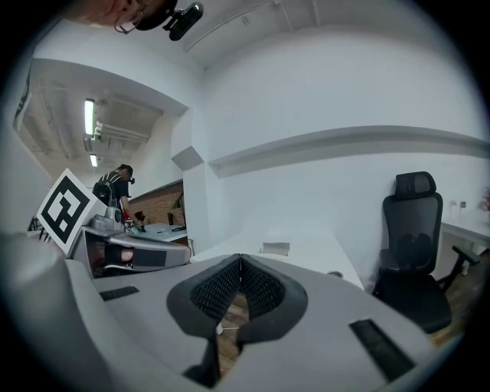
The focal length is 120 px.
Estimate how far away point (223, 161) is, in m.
1.142
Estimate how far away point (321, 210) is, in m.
0.772
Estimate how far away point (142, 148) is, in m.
2.422
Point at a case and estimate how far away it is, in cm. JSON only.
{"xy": [275, 248], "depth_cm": 61.3}
